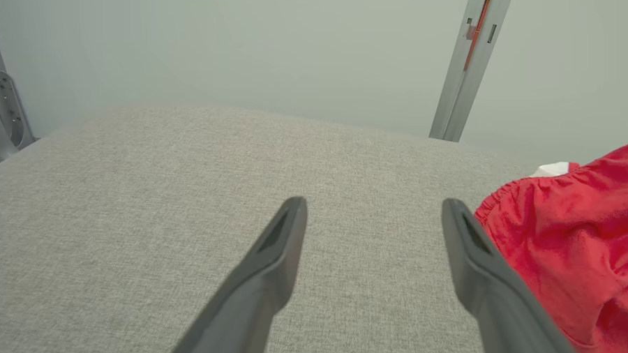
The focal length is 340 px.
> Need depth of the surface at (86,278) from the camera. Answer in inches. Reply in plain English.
The surface at (86,278) appears at a camera distance of 8.9 inches.
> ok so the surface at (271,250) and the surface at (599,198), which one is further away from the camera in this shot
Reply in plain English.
Depth comparison of the surface at (271,250) and the surface at (599,198): the farther is the surface at (599,198).
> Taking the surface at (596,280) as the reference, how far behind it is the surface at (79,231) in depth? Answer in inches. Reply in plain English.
The camera's distance to the surface at (79,231) is greater than its distance to the surface at (596,280) by 3.6 inches.
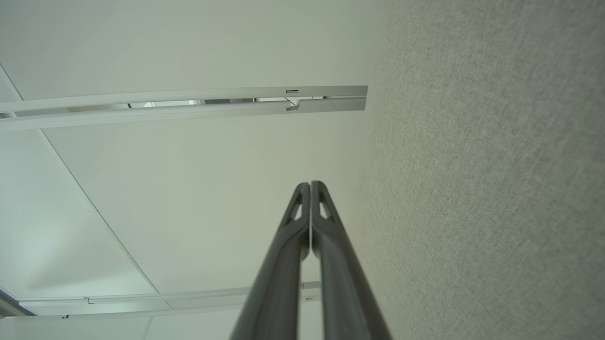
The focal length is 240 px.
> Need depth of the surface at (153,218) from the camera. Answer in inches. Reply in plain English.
The surface at (153,218) appears at a camera distance of 37.3 inches.
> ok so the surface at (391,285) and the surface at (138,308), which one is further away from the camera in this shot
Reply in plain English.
Depth comparison of the surface at (391,285) and the surface at (138,308): the farther is the surface at (138,308).
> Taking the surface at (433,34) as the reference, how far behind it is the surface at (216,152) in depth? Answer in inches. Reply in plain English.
The camera's distance to the surface at (216,152) is greater than its distance to the surface at (433,34) by 23.6 inches.
